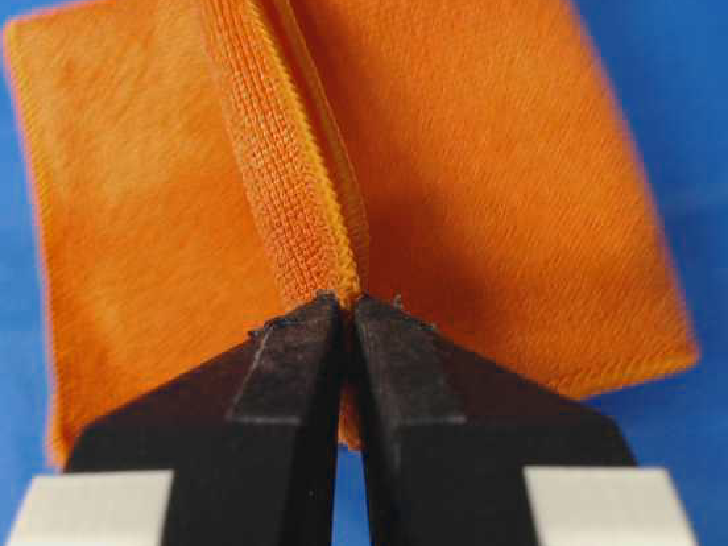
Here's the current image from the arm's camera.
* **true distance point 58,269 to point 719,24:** 19.7 cm.
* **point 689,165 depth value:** 23.5 cm.
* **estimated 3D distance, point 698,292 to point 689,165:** 3.6 cm.
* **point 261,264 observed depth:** 22.3 cm.
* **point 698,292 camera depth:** 22.6 cm.
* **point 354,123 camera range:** 21.9 cm.
